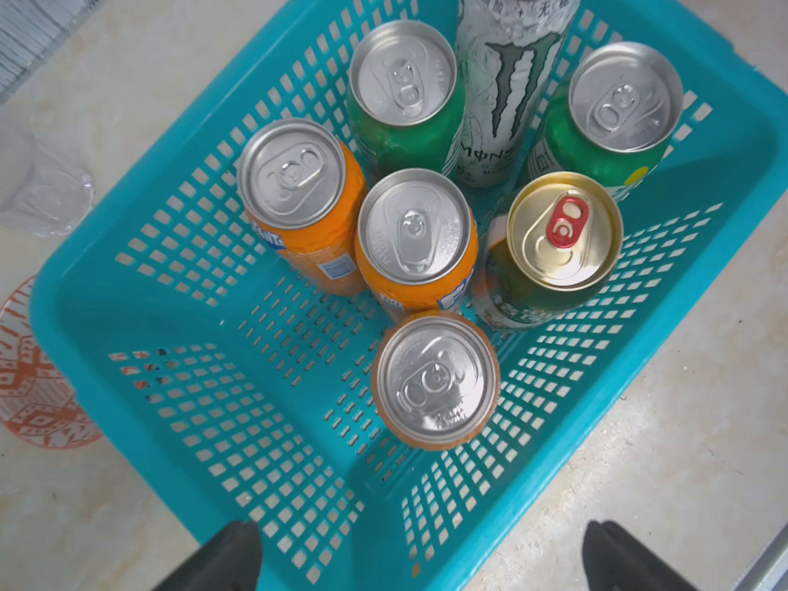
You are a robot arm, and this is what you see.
### Given the gripper's current pointing direction, how far ahead of the fingertips is the tall silver-white can at (505, 91)?
A. 0.103 metres
B. 0.156 metres
B.

### Give the horizontal offset in the image from the fingertips to the tall silver-white can at (505, 91).
A. right: 0.051 metres
B. left: 0.051 metres
A.

